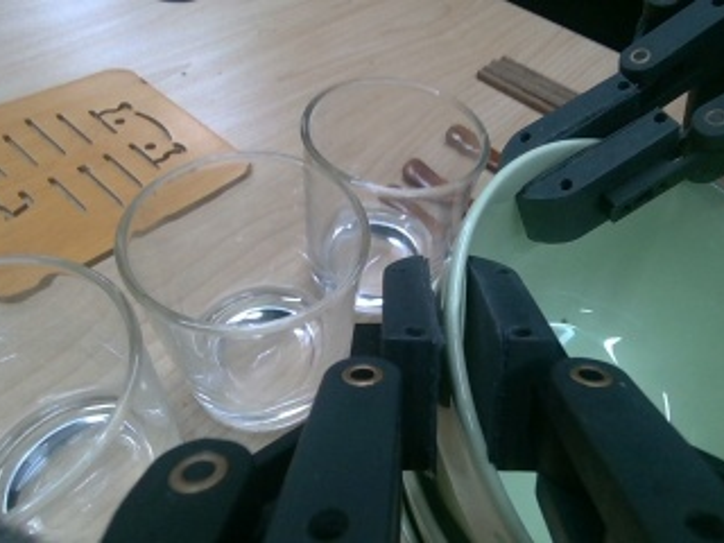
What's the range from the camera to the bowl at (684, 306)?
=> 6.1 inches
Is the spot at (483, 507) more remote from the camera than the spot at (66, 170)?
=> No
Is the spot at (709, 218) located more distant from the camera compared to the spot at (200, 268)?
=> No
I want to know how far the bowl at (684, 306) is from the spot at (82, 46).
=> 15.8 inches
Tell me how far into the scene the spot at (82, 46) sits, measured from the camera.
=> 14.0 inches
